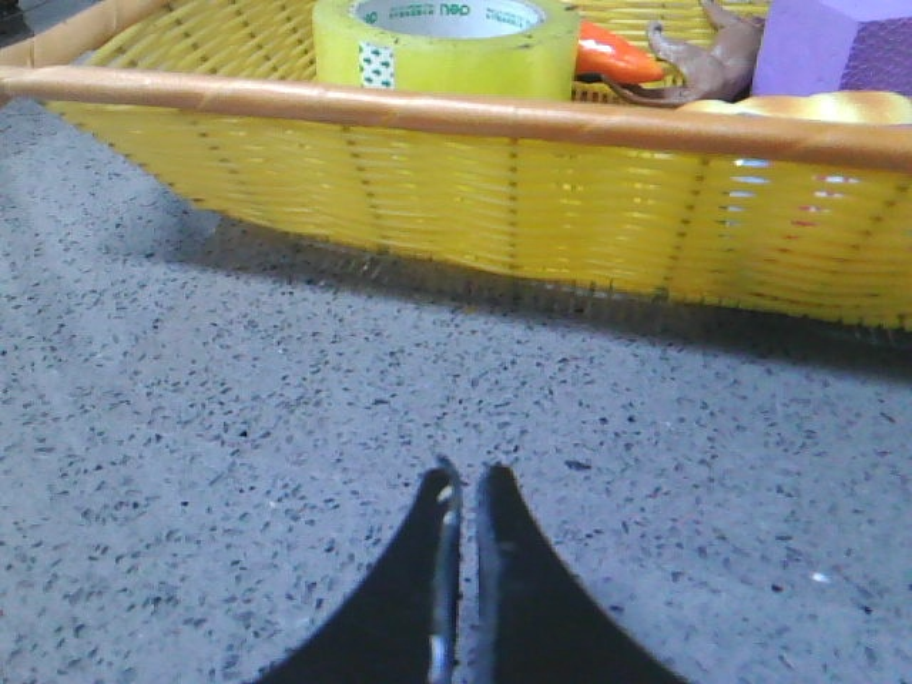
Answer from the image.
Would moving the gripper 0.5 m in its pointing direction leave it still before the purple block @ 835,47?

No

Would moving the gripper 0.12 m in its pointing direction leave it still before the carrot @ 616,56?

Yes

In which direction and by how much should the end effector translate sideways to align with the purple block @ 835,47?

5.9 in right

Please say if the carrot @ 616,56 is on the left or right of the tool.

Right

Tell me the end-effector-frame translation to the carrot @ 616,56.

3.1 in right, 2.9 in up, 10.3 in forward

